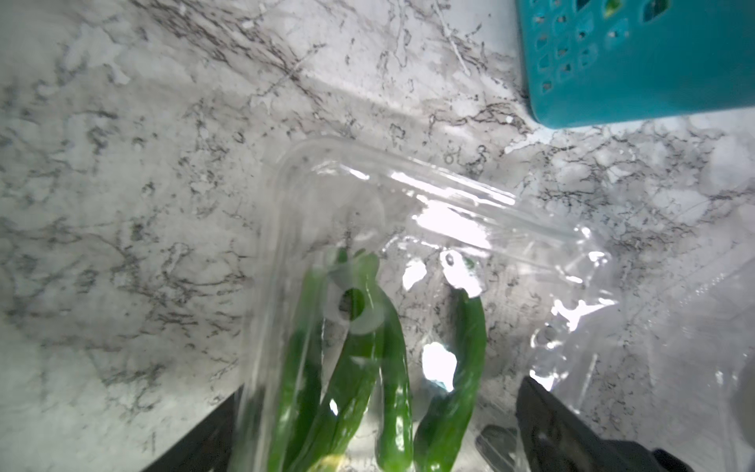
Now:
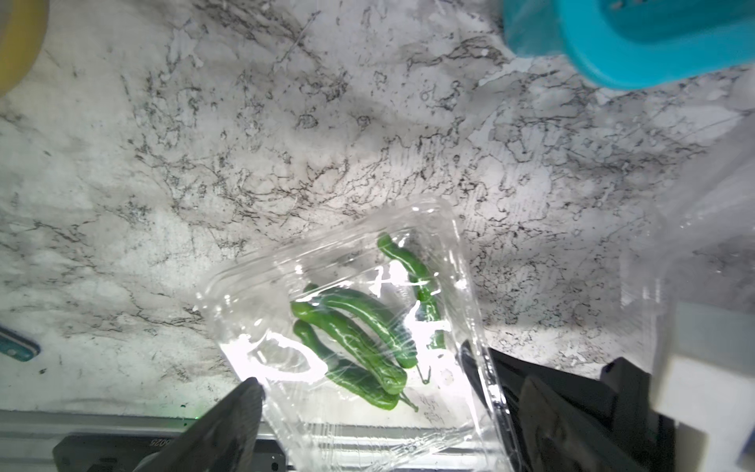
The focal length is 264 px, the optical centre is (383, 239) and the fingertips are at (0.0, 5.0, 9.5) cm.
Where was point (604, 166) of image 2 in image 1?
[621, 244]
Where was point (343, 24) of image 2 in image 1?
[354, 64]
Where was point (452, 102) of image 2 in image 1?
[478, 168]
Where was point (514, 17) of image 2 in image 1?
[538, 88]
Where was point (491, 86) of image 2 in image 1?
[517, 155]
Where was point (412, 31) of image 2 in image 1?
[435, 86]
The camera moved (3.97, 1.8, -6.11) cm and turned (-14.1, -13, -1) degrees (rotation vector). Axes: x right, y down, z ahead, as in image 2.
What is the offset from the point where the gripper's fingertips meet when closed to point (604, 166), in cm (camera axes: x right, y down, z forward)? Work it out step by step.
Same point in image 1: (621, 244)
Lens distortion: small
Without the rotation = (621, 244) rotated by (14.1, 13, 1) degrees = (771, 175)
Shift in x = 771 - 604 = 167 px
Pixels from centre = 771 - 383 = 388 px
Depth = (focal length * move right - pixels from centre * move ahead) / shift = (264 * 3.97 - 388 * (-6.11)) / 167 = (1048.08 - (-2370.68)) / 167 = 3418.76 / 167 = 20.5 cm
Right of the camera: about 17.1 cm
Down from the camera: about -5.3 cm
Offset = (right, down, depth) - fingertips = (17.1, -5.3, 20.5) - (0.0, 5.0, 9.5) = (17.1, -10.3, 11.0) cm
Between the fingers? no
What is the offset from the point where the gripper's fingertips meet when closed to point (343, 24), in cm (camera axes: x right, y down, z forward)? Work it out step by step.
Same point in image 1: (354, 64)
Lens distortion: small
Without the rotation = (354, 64) rotated by (14.1, 13, 1) degrees = (419, -51)
Shift in x = 419 - 343 = 76 px
Pixels from centre = 419 - 383 = 36 px
Depth = (focal length * move right - pixels from centre * move ahead) / shift = (264 * 3.97 - 36 * (-6.11)) / 76 = (1048.08 - (-219.96)) / 76 = 1268.04 / 76 = 16.7 cm
Right of the camera: about -2.6 cm
Down from the camera: about -12.7 cm
Offset = (right, down, depth) - fingertips = (-2.6, -12.7, 16.7) - (0.0, 5.0, 9.5) = (-2.6, -17.7, 7.2) cm
Between the fingers? no
